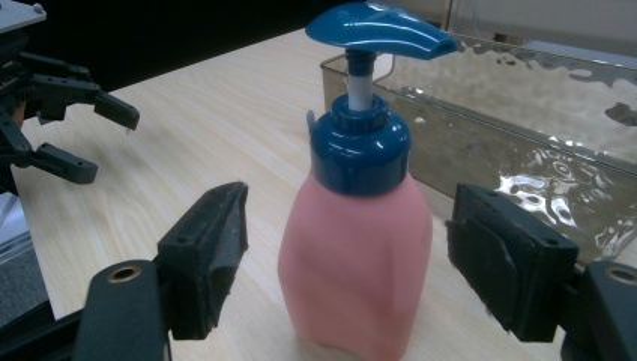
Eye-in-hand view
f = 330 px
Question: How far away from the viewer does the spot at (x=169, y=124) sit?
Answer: Around 39.9 cm.

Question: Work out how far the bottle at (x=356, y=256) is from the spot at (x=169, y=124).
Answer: Around 35.1 cm, point to point.

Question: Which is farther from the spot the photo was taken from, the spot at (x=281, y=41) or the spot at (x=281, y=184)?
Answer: The spot at (x=281, y=41), I'd say.

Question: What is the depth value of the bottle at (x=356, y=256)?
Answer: Roughly 12.7 cm.

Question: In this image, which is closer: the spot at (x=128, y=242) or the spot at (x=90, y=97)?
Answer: The spot at (x=128, y=242), I think.

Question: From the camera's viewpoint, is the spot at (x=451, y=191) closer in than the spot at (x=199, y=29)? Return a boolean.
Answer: True

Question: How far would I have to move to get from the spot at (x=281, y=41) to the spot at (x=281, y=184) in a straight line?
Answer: That's roughly 40.2 cm.

